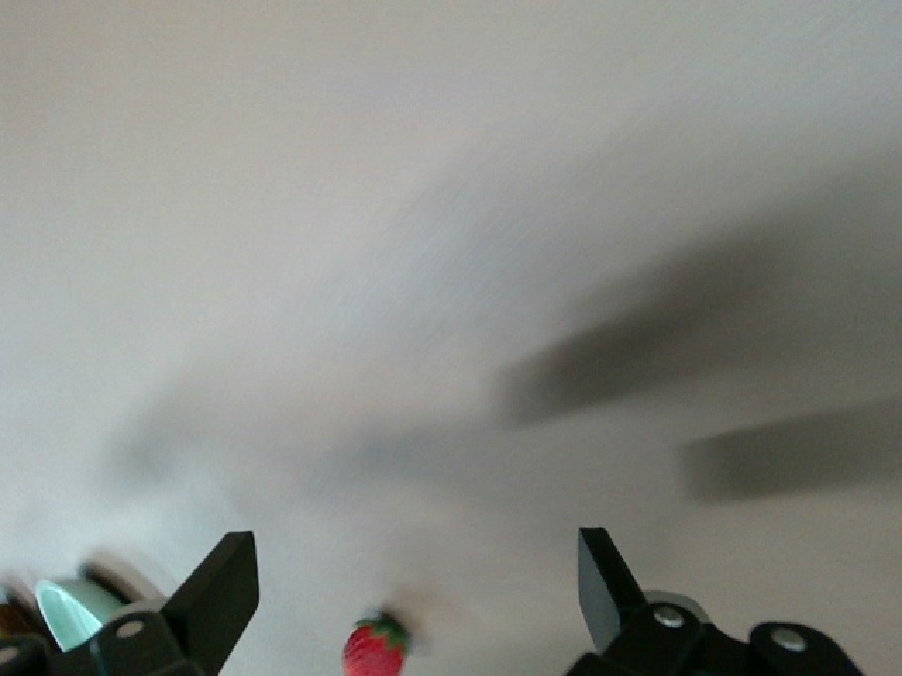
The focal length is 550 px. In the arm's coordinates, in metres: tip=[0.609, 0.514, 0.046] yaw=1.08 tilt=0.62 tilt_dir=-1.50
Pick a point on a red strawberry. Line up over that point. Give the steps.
Red strawberry: pixel (377, 647)
Where the gripper would land: (487, 458)
Offset right in the image ~ -0.051 m
Offset up in the image ~ -0.124 m
Image right, in the arm's axes = (cos(yaw), sin(yaw)) = (cos(1.08), sin(1.08)) = (0.471, 0.882)
Image up, in the arm's axes = (-sin(yaw), cos(yaw)) = (-0.882, 0.471)
Move = offset right * image right + offset up * image up = -0.051 * (0.471, 0.882) + (-0.124) * (-0.882, 0.471) = (0.085, -0.103) m
Target = tip + move = (0.609, 0.514) + (0.085, -0.103) = (0.694, 0.411) m
Distance to move = sqrt(0.085**2 + (-0.103)**2) = 0.134 m
Lined up before moving (within 0.02 m)? 0.134 >= 0.02, so no
